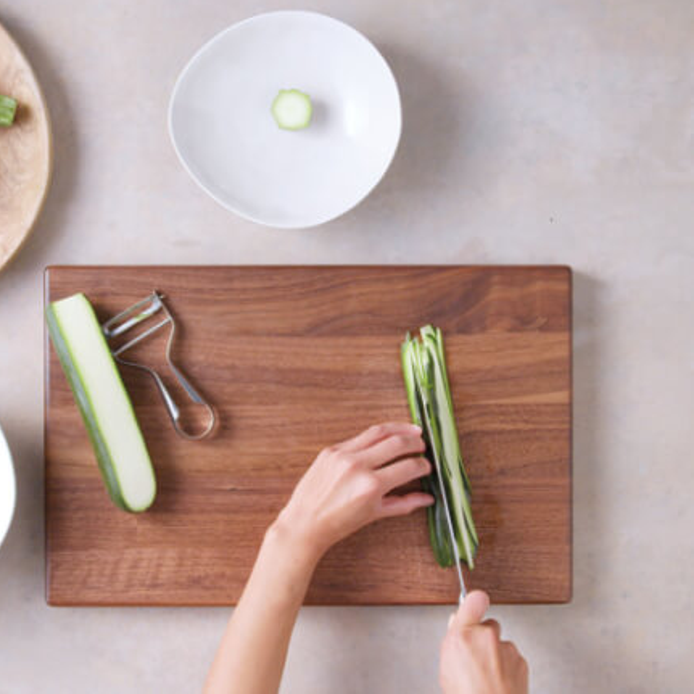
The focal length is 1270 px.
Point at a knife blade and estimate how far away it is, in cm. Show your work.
Location: (443, 493)
Endpoints: (419, 388), (462, 601)
Span in pixels = √((462 - 419)² + (601 - 388)²) = 217 px
Real span ≈ 16.7 cm
Depth = focal length · real span / span in pixels = 1270 · 16.7 / 217 = 97.7 cm
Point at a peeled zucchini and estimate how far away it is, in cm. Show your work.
Location: (102, 403)
Endpoints: (63, 298), (142, 509)
Span in pixels = √((142 - 63)² + (509 - 298)²) = 225 px
Real span ≈ 17.2 cm
Depth = focal length · real span / span in pixels = 1270 · 17.2 / 225 = 97.1 cm
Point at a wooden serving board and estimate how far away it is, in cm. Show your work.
Location: (311, 403)
Endpoints: (45, 466), (567, 398)
Span in pixels = √((567 - 45)² + (466 - 398)²) = 526 px
Real span ≈ 41.3 cm
Depth = focal length · real span / span in pixels = 1270 · 41.3 / 526 = 99.7 cm
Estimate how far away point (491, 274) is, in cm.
100.1
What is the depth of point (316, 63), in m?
0.999
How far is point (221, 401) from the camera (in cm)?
99.7
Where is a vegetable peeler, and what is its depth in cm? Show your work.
Location: (166, 321)
Endpoints: (129, 308), (203, 437)
Span in pixels = √((203 - 129)² + (437 - 308)²) = 149 px
Real span ≈ 11.6 cm
Depth = focal length · real span / span in pixels = 1270 · 11.6 / 149 = 98.9 cm
